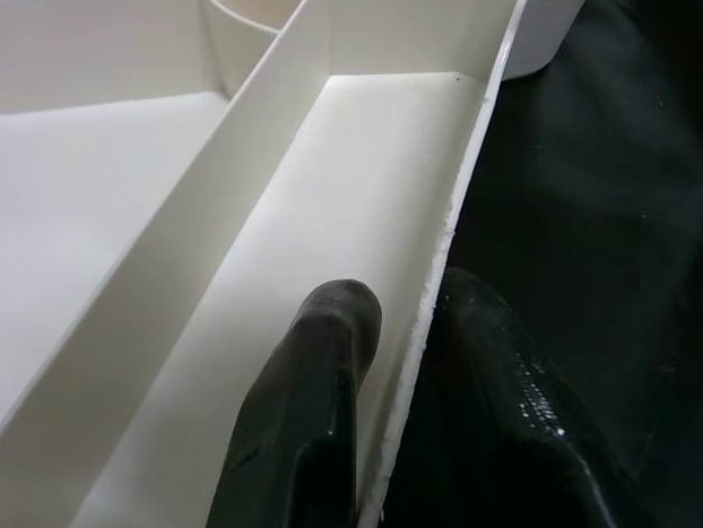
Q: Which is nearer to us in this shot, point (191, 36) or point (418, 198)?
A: Point (418, 198)
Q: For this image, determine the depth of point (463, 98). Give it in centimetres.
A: 19.5 centimetres
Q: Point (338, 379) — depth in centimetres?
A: 6.3 centimetres
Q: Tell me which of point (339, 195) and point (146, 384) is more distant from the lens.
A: Point (339, 195)
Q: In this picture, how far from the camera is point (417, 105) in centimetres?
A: 19.9 centimetres
